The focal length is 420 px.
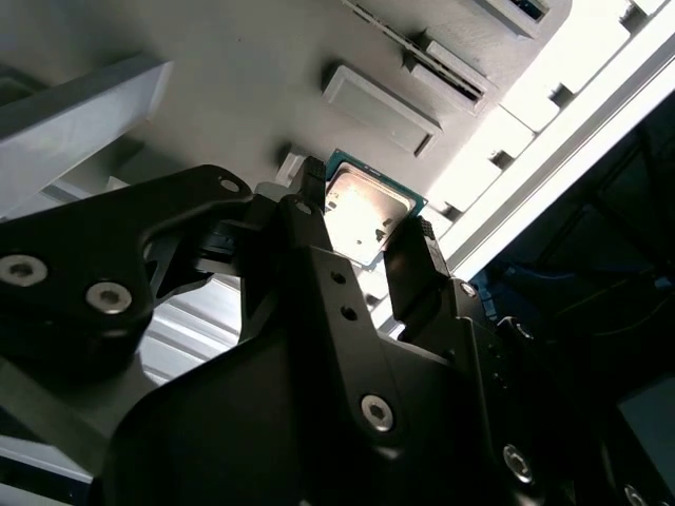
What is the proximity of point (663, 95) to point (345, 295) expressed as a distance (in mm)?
211

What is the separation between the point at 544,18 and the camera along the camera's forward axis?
0.518 feet

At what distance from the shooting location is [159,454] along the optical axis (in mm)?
54

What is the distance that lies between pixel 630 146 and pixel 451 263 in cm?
103.3

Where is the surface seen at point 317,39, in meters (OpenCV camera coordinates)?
(-0.008, -0.095, 0.187)

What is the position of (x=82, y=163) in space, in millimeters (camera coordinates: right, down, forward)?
(-138, -47, 226)

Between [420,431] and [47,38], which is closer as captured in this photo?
[420,431]

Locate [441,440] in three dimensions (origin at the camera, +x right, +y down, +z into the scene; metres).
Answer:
(0.019, 0.034, 0.073)

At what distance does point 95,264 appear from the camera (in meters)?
0.069

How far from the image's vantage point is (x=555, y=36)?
19.1 cm

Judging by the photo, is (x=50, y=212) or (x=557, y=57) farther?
(x=557, y=57)

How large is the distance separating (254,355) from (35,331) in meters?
0.033

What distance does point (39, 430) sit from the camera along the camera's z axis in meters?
0.062

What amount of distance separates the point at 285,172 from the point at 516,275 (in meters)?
1.206

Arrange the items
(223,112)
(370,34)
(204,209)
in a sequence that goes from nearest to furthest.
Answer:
(204,209)
(370,34)
(223,112)

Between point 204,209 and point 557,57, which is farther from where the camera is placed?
point 557,57

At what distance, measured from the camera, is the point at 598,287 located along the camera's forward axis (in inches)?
50.30

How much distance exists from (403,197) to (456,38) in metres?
0.090

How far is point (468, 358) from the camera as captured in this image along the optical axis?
93 mm

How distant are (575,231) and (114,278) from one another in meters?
1.295

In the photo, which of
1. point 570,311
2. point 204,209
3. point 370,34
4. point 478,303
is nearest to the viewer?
point 204,209

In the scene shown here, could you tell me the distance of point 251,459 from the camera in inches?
2.32

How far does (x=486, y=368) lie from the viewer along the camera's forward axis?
89 mm
